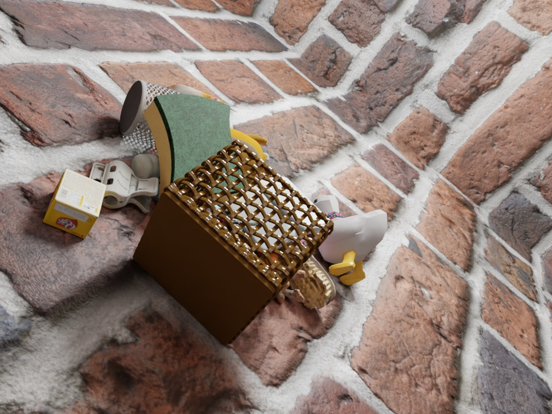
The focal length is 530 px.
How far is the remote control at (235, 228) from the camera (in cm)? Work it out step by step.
Edge pixels: (235, 214), (240, 240)
True size across the view ≈ 6.1 cm
Apparent size = √((240 - 235)² + (240 - 214)²) = 26 px
Depth = focal length × true size / apparent size = 530 × 6.1 / 26 = 124.3 cm
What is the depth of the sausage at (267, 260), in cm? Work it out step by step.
Edge pixels: (241, 230), (278, 264)
True size across the view ≈ 11.5 cm
Apparent size = √((278 - 241)² + (264 - 230)²) = 50 px
Depth = focal length × true size / apparent size = 530 × 11.5 / 50 = 121.9 cm
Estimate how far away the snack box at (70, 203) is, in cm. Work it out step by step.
Edge pixels: (87, 176), (64, 231)
True size across the view ≈ 11.0 cm
Apparent size = √((87 - 64)² + (231 - 176)²) = 60 px
Depth = focal length × true size / apparent size = 530 × 11.0 / 60 = 97.2 cm
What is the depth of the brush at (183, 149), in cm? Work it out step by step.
Edge pixels: (162, 94), (162, 193)
True size across the view ≈ 22.5 cm
Apparent size = 193 - 94 = 99 px
Depth = focal length × true size / apparent size = 530 × 22.5 / 99 = 120.5 cm
